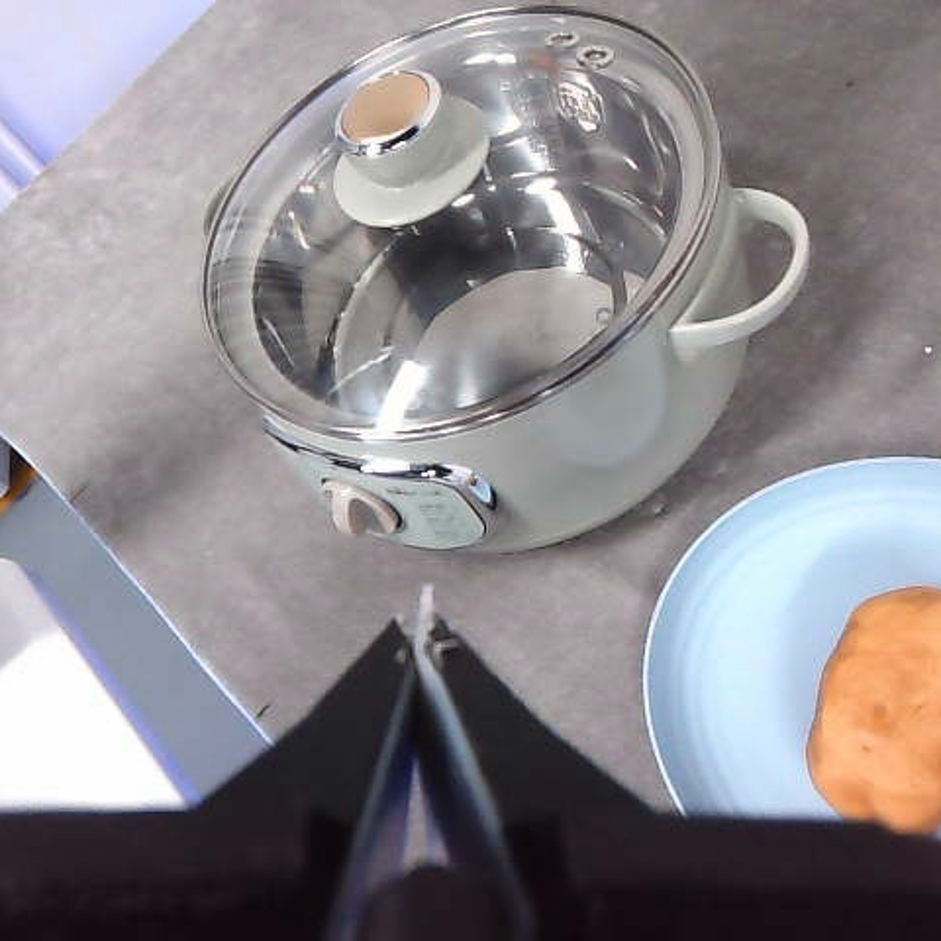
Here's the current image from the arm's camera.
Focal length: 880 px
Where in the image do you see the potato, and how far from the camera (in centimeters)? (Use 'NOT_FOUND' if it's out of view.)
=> (x=906, y=706), 31.0 cm
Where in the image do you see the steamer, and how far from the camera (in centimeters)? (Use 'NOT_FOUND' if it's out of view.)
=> (x=559, y=422), 35.0 cm
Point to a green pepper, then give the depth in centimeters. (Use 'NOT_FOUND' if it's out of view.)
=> NOT_FOUND
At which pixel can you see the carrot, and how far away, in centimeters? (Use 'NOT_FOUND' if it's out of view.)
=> NOT_FOUND
